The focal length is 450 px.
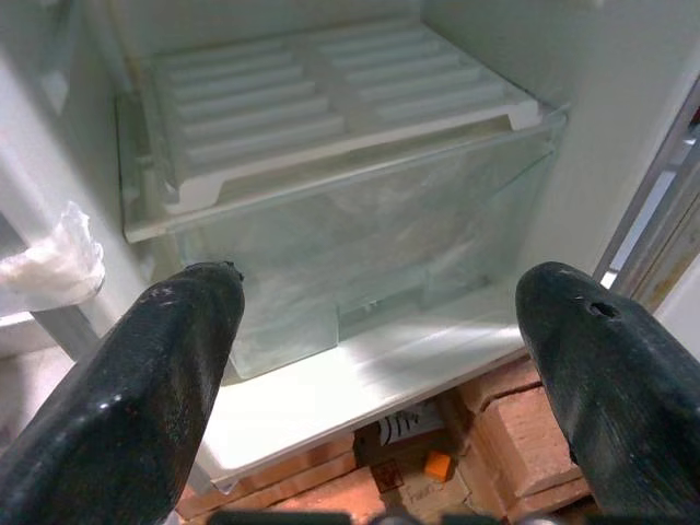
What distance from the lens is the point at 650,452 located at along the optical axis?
0.062 m

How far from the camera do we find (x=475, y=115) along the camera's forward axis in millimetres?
349

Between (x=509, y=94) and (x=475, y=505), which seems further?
(x=475, y=505)

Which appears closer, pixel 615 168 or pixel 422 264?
pixel 615 168

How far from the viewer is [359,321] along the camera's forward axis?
1.631 feet

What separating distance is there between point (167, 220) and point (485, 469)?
0.499m

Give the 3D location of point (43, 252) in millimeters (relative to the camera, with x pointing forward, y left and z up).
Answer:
(192, 137, 4)

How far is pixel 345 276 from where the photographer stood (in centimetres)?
43.1

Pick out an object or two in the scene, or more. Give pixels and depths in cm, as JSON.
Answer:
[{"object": "crisper", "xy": [350, 235], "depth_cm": 39.5}]

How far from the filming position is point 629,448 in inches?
2.60

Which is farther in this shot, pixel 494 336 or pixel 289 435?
pixel 494 336

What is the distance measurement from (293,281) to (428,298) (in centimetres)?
18.3

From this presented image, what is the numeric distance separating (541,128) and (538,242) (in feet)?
0.501

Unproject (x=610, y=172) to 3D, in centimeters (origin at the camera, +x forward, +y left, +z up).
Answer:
(38.7, -22.3, 7.9)

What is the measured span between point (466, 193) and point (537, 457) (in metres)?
0.296

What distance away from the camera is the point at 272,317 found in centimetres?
42.4

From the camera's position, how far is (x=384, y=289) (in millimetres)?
473

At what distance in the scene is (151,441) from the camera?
0.206 feet
